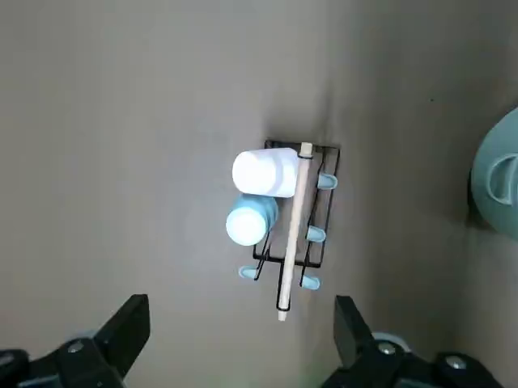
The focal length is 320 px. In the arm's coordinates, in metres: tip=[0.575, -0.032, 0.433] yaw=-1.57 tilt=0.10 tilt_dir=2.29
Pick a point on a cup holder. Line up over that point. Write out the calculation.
Cup holder: pixel (292, 225)
Going straight down, the gripper lands at: (273, 194)
Gap right in the picture ≈ 0.027 m
Gap up in the picture ≈ -0.035 m
Picture right, in the arm's axes = (cos(yaw), sin(yaw)) = (cos(-1.57), sin(-1.57)) = (0.001, -1.000)
Picture up, in the arm's axes = (-sin(yaw), cos(yaw)) = (1.000, 0.001)
Move = gap right × picture right + gap up × picture up = 0.027 × (0.001, -1.000) + (-0.035) × (1.000, 0.001) = (-0.035, -0.027) m
Target = tip + move = (0.575, -0.032) + (-0.035, -0.027) = (0.540, -0.059) m
Distance to move = √((-0.035)² + (-0.027)²) = 0.044 m
Lined up to begin with (within 0.02 m)? 0.044 ≥ 0.02, so no
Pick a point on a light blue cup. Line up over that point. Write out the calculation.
Light blue cup: pixel (251, 220)
Going straight down, the gripper lands at: (273, 194)
Gap right in the picture ≈ -0.028 m
Gap up in the picture ≈ -0.030 m
Picture right, in the arm's axes = (cos(yaw), sin(yaw)) = (cos(-1.57), sin(-1.57)) = (0.001, -1.000)
Picture up, in the arm's axes = (-sin(yaw), cos(yaw)) = (1.000, 0.001)
Move = gap right × picture right + gap up × picture up = -0.028 × (0.001, -1.000) + (-0.030) × (1.000, 0.001) = (-0.030, 0.028) m
Target = tip + move = (0.575, -0.032) + (-0.030, 0.028) = (0.545, -0.004) m
Distance to move = √((-0.030)² + 0.028²) = 0.041 m
Lined up to begin with (within 0.02 m)? 0.041 ≥ 0.02, so no
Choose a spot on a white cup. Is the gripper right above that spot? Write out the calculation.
White cup: pixel (265, 172)
Going straight down, the gripper lands at: (273, 194)
Gap right in the picture ≈ -0.010 m
Gap up in the picture ≈ 0.034 m
Picture right, in the arm's axes = (cos(yaw), sin(yaw)) = (cos(-1.57), sin(-1.57)) = (0.001, -1.000)
Picture up, in the arm's axes = (-sin(yaw), cos(yaw)) = (1.000, 0.001)
Move = gap right × picture right + gap up × picture up = -0.010 × (0.001, -1.000) + 0.034 × (1.000, 0.001) = (0.034, 0.010) m
Target = tip + move = (0.575, -0.032) + (0.034, 0.010) = (0.609, -0.022) m
Distance to move = √(0.034² + 0.010²) = 0.035 m
Lined up (within 0.02 m)? 0.035 ≥ 0.02, so no
